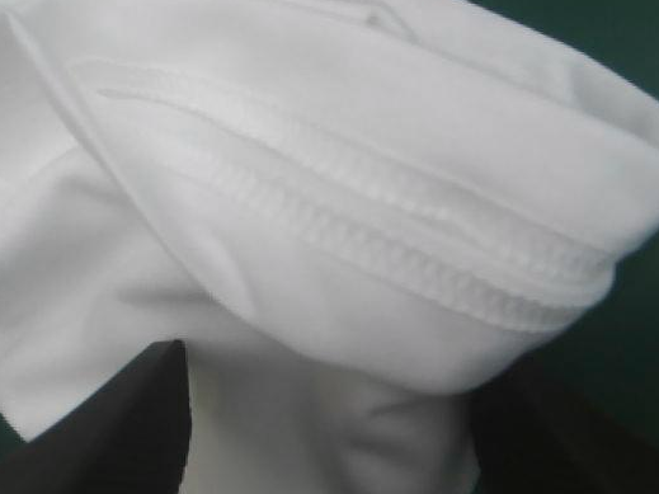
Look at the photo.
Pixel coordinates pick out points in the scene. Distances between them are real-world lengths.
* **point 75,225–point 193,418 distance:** 46 millimeters
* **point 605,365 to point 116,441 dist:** 88 millimeters
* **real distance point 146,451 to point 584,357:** 82 millimeters
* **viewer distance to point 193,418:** 131 millimeters
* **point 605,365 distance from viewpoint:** 121 millimeters
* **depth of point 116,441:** 87 millimeters
